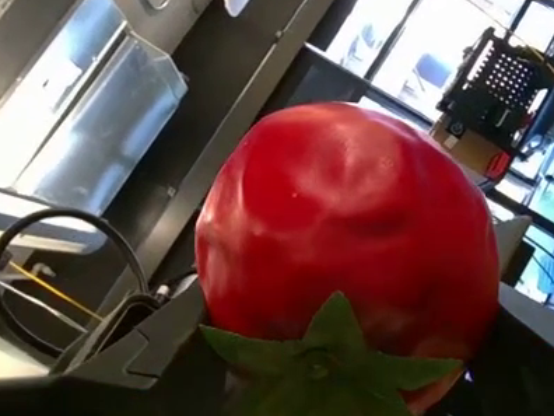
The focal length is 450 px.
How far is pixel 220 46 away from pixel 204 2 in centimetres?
34.4

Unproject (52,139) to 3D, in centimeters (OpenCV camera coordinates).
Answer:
(-114.4, -35.1, 241.6)

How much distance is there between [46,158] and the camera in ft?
7.93

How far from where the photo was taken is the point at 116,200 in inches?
133.49

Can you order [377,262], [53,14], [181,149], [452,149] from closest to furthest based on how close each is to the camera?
[377,262] < [53,14] < [452,149] < [181,149]

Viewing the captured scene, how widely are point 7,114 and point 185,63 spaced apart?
1523mm

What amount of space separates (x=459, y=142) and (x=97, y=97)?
193.6 centimetres

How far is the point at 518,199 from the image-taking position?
3.38 m

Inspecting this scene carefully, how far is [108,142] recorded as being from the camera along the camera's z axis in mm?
2793

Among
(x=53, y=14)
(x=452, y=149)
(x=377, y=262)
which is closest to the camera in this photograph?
(x=377, y=262)

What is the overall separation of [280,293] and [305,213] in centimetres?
1.3

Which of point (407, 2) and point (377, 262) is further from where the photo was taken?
point (407, 2)

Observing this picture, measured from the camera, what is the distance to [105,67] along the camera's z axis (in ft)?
8.21

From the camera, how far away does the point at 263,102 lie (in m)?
3.37

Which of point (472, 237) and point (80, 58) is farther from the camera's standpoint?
point (80, 58)

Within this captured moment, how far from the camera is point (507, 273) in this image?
86.8 cm

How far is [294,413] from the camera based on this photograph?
0.268 feet

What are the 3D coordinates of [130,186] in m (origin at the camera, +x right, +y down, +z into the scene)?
(-1.053, -0.151, 3.388)

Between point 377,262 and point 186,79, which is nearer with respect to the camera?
point 377,262

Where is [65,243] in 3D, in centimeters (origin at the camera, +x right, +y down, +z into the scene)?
(-119.8, 20.0, 266.9)

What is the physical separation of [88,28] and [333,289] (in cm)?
259.6

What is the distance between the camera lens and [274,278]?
0.07 metres

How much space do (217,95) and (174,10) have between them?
2.057ft
